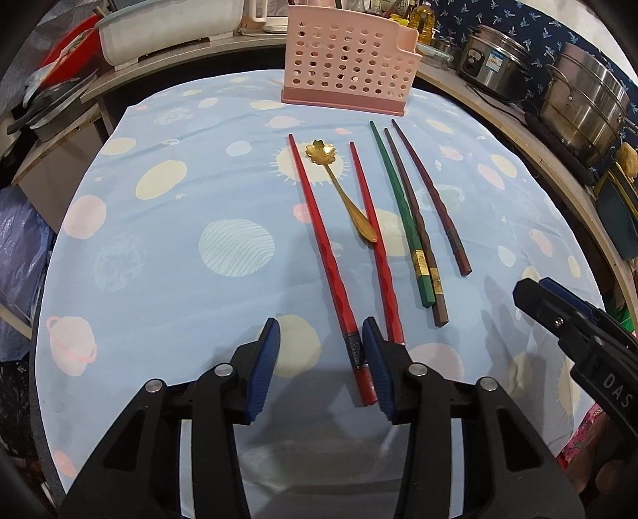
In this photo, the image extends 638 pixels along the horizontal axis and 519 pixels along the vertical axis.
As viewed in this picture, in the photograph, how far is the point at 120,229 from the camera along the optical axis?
0.15m

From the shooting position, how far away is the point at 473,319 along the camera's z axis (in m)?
0.14

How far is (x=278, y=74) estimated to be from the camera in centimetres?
37.0

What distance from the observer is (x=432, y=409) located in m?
0.06

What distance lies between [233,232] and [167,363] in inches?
3.70

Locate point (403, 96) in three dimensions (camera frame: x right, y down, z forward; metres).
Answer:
(0.123, -0.241, 0.289)

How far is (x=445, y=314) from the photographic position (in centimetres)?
13.8

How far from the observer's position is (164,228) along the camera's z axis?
152 millimetres

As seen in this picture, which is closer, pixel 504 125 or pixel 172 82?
pixel 504 125

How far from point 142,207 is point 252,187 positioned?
0.316ft

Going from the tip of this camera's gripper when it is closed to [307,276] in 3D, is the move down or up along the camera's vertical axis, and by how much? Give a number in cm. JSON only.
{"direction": "up", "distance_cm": 2.5}

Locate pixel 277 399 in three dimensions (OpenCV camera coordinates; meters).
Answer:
(-0.021, 0.069, 0.107)

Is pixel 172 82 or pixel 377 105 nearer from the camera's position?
pixel 377 105

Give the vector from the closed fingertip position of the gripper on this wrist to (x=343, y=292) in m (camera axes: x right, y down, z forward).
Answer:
(0.014, -0.016, 0.010)

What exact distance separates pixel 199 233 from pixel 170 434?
0.13 meters

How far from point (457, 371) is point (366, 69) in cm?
34.3

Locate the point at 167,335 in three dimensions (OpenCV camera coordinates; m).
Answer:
(-0.086, 0.043, 0.114)

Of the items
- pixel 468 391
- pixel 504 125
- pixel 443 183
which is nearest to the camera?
pixel 468 391

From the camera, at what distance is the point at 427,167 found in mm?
234

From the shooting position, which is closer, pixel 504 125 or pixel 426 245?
pixel 426 245

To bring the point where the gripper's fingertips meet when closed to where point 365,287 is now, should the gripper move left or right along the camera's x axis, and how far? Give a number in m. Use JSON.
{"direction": "right", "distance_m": 0.028}

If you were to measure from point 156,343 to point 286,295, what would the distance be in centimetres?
8.3

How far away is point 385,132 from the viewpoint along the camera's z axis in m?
0.26

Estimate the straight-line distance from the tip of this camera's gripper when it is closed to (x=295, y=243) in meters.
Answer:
0.06

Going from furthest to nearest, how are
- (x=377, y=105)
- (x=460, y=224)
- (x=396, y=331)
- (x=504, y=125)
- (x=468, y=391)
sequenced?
(x=504, y=125) > (x=377, y=105) > (x=460, y=224) > (x=396, y=331) > (x=468, y=391)

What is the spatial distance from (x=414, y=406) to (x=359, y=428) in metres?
0.05

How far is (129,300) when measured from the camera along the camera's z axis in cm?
12.0
